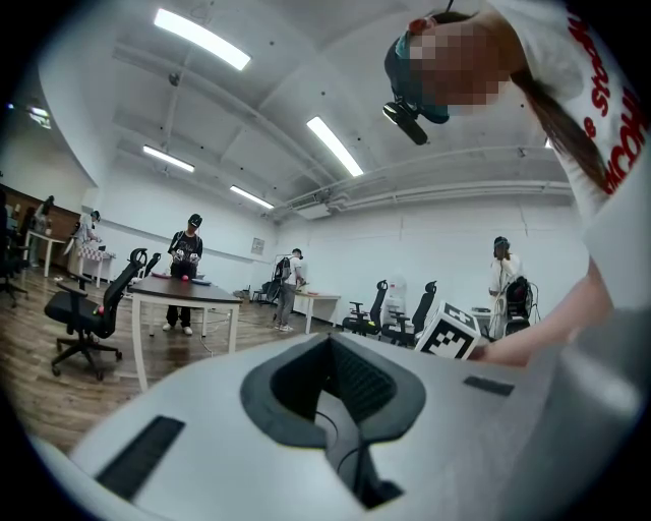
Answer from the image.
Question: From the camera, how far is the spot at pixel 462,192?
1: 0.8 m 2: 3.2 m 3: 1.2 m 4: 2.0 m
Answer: 4: 2.0 m

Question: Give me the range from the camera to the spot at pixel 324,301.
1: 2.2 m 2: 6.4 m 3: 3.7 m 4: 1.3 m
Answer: 3: 3.7 m

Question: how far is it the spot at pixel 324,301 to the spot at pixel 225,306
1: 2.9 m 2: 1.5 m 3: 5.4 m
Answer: 1: 2.9 m

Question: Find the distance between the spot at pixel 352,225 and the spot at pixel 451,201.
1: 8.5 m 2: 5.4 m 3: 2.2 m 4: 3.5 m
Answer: 3: 2.2 m

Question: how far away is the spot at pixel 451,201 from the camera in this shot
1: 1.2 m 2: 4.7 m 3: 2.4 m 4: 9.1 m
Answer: 3: 2.4 m

